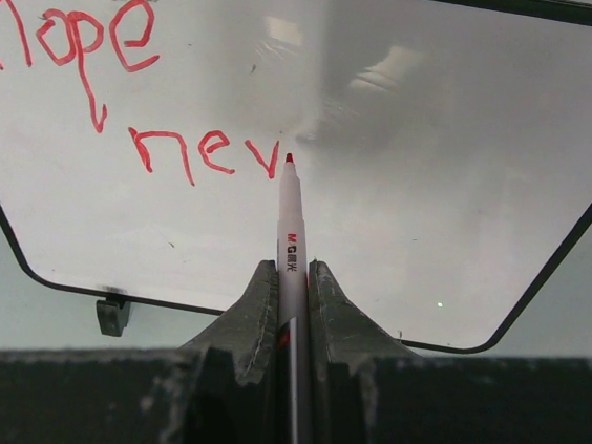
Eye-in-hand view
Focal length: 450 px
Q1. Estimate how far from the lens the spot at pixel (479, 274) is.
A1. Around 0.241 m

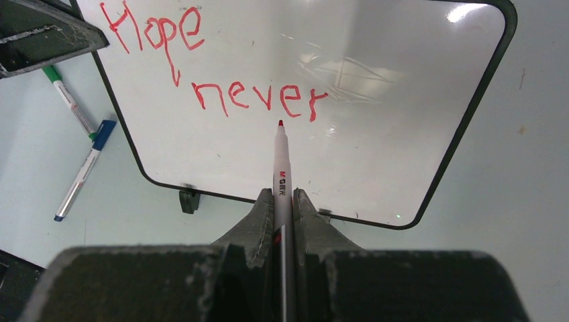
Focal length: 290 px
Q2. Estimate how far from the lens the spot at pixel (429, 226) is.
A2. Around 0.314 m

